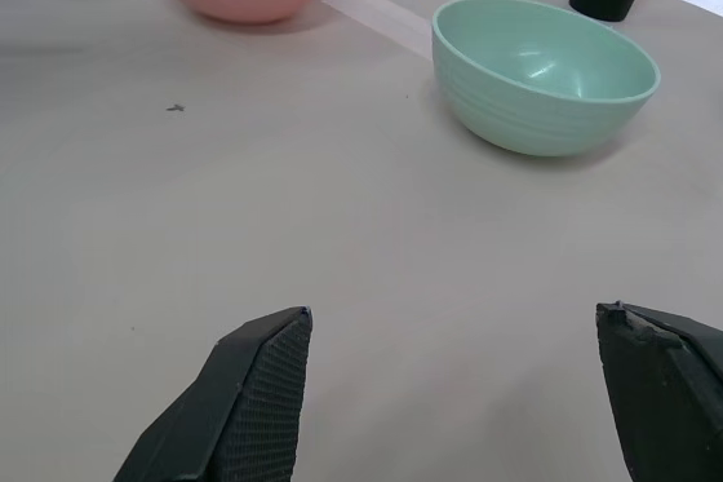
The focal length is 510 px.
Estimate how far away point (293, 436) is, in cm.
8.8
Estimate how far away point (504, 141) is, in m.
0.275
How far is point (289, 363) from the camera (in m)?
0.089
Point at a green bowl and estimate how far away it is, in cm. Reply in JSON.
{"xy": [537, 76], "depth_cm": 33.8}
